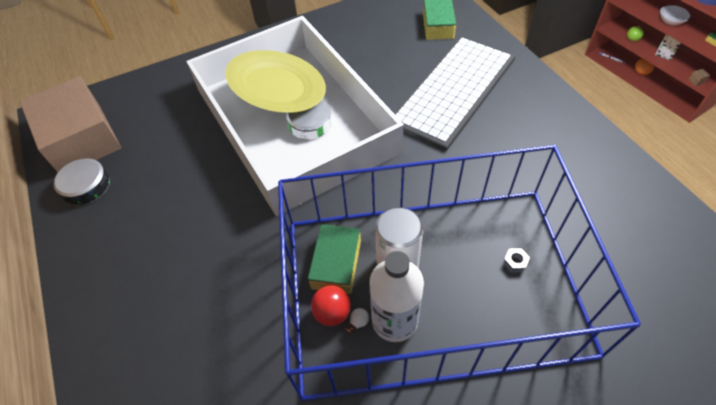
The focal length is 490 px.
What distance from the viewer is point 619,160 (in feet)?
2.891

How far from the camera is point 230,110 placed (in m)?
0.997

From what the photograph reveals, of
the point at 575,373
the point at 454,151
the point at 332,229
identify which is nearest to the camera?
the point at 575,373

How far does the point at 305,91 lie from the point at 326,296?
447 mm

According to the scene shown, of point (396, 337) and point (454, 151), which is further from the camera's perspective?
point (454, 151)

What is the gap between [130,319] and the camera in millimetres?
750

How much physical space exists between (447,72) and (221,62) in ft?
1.523

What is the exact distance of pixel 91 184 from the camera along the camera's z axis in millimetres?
860

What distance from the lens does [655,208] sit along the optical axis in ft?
2.690

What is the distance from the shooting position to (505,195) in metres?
0.841

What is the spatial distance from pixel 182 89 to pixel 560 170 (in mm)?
770

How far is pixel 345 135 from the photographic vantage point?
0.943 metres

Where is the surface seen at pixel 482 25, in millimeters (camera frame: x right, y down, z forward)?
(283, -402, 1121)

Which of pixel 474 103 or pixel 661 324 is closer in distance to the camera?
pixel 661 324

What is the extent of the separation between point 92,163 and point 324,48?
0.490 m

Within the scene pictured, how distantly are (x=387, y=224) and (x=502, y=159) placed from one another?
12.87 inches

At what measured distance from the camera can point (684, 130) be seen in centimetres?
212.4

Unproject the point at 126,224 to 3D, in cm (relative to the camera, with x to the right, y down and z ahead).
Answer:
(-40.0, 3.9, 85.0)

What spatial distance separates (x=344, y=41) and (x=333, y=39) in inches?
1.14

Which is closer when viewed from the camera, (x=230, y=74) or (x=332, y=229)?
(x=332, y=229)

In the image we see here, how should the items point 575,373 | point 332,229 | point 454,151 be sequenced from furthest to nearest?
point 454,151, point 332,229, point 575,373

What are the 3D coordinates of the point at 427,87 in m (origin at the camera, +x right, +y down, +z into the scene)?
(0.140, -0.231, 0.988)

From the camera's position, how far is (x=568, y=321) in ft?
2.352
